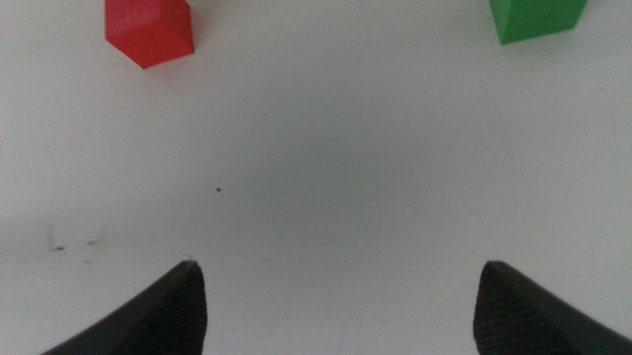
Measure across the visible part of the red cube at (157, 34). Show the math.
Actual size ≈ 6.7 cm
Edges: (106, 34), (192, 34)
Size in pixels = 192 - 106 = 86 px
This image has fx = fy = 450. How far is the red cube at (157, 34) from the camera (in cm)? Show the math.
Distance from the camera = focal length · actual size / size in pixels = 450 · 6.7 / 86 = 35.1 cm
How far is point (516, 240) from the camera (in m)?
0.28
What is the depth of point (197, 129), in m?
0.37
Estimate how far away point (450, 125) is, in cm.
31.5
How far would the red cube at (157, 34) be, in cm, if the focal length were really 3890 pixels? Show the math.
Distance from the camera = focal length · actual size / size in pixels = 3890 · 6.7 / 86 = 303.1 cm
